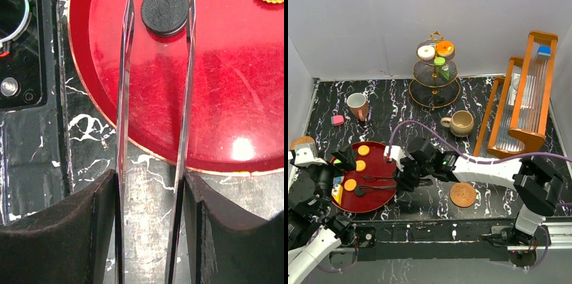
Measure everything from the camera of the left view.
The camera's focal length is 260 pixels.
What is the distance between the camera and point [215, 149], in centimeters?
I'd estimate 22.7 cm.
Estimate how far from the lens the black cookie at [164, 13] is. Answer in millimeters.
Somewhere near 236 mm.
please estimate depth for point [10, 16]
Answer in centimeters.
Approximately 25.4 cm.
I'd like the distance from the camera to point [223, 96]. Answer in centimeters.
22.9 cm or so.
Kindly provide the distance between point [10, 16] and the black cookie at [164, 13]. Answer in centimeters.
Roughly 14.7 cm in a straight line.
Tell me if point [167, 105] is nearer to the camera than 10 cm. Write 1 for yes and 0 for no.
0
